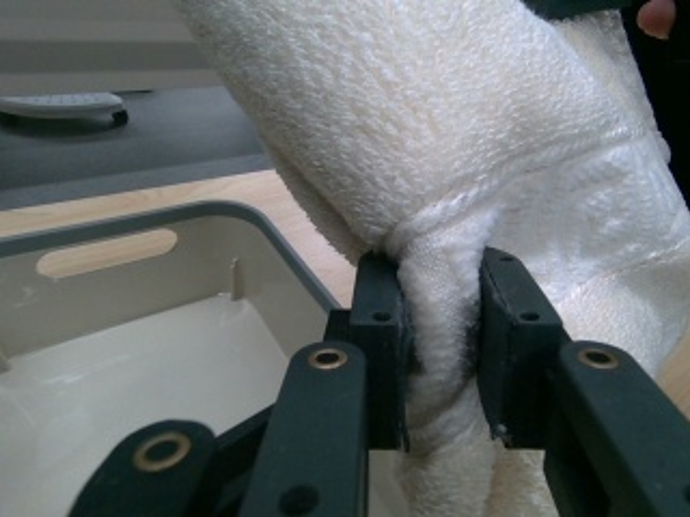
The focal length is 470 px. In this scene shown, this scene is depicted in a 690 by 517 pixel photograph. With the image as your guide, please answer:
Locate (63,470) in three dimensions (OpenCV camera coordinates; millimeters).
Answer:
(-158, 120, 278)

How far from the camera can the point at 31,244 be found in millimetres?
301

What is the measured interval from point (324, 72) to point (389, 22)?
17 mm

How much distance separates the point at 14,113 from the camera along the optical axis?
5.455 feet

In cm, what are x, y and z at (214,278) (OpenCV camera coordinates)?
(-10.2, 1.6, 38.3)

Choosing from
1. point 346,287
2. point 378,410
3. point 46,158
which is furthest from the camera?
point 46,158

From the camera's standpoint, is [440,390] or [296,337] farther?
[296,337]

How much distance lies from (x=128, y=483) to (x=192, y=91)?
2.30 meters

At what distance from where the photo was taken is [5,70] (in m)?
1.18

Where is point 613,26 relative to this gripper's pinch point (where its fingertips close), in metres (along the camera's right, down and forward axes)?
(0.075, -0.090, 0.045)

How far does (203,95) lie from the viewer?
2.10 metres

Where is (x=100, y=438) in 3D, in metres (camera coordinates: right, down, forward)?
(-0.146, 0.108, 0.294)

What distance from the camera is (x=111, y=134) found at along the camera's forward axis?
174.8 centimetres

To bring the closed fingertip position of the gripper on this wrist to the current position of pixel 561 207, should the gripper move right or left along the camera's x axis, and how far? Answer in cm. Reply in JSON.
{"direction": "right", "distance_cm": 3.2}

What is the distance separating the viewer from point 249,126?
194.7 centimetres

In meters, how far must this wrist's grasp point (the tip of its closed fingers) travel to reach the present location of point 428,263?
0.02

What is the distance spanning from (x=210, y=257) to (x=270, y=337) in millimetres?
77

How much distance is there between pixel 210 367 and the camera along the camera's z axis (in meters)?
0.34

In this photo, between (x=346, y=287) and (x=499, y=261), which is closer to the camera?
(x=499, y=261)

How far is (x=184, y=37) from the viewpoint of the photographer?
4.466 feet

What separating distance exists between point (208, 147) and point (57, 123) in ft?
1.73

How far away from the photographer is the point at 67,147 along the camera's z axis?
1646 mm

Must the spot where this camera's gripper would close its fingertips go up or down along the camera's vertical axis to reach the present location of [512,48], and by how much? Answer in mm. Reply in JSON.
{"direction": "up", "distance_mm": 53}

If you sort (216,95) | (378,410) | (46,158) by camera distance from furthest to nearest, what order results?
(216,95) > (46,158) > (378,410)

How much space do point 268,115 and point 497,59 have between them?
0.05 meters

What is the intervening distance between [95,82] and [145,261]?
1186mm
